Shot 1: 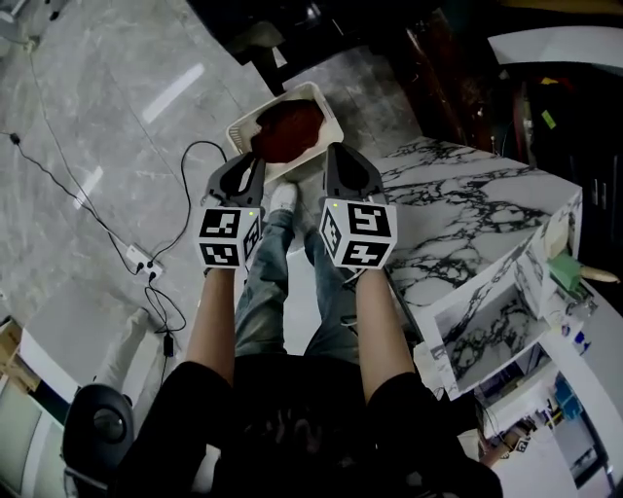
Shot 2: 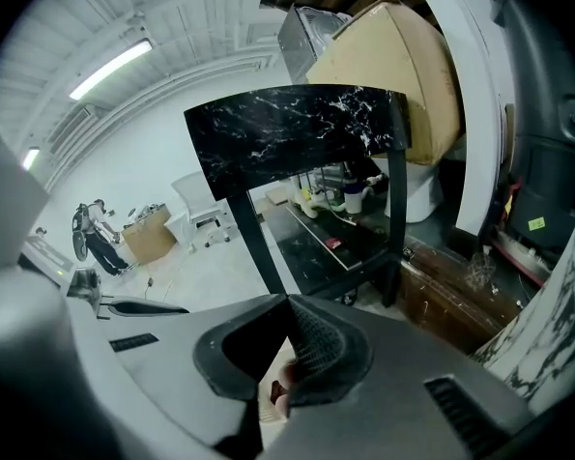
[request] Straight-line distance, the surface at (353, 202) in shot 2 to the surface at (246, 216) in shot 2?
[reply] ~79.4 centimeters
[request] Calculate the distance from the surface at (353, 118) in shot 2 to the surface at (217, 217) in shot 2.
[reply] ~192.1 centimeters
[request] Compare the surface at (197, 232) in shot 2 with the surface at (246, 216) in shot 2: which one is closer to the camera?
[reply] The surface at (246, 216) in shot 2
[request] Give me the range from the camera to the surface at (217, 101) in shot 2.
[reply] ~16.2 centimeters
